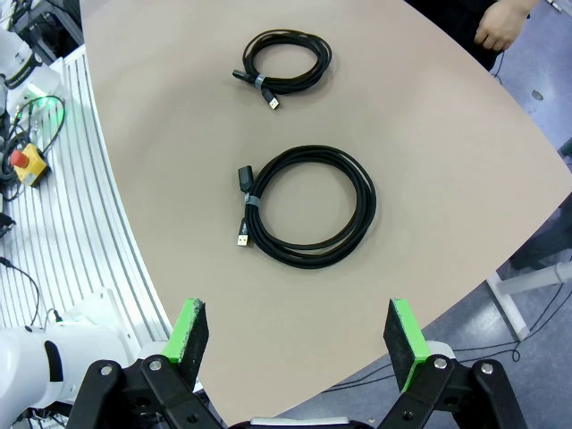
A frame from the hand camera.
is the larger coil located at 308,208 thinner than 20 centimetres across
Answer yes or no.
Yes
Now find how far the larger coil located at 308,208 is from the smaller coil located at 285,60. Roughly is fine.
About 25 centimetres
